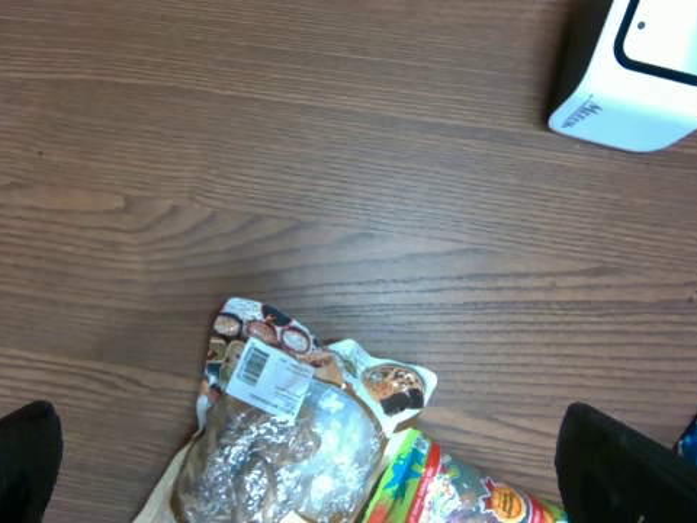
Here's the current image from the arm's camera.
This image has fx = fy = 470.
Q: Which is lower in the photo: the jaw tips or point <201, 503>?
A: Point <201, 503>.
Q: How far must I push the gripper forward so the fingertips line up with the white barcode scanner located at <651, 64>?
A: About 25 cm.
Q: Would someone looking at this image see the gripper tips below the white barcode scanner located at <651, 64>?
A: Yes.
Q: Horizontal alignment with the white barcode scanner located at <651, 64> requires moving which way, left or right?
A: Right.
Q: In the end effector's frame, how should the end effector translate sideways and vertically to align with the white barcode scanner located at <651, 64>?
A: Right: 22 cm, up: 6 cm.
